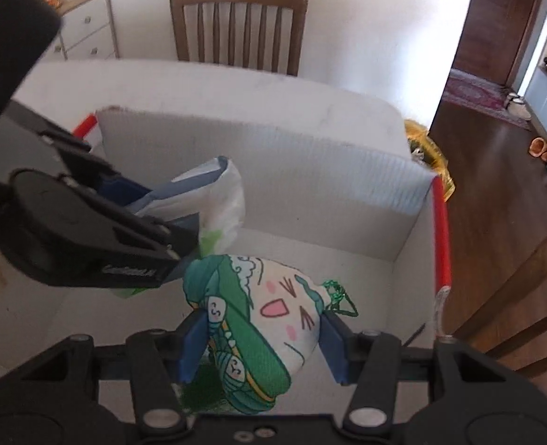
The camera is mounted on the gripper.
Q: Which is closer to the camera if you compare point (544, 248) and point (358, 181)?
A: point (358, 181)
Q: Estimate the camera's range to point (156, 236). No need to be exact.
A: roughly 16 centimeters
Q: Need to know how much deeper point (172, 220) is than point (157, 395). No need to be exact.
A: roughly 14 centimeters
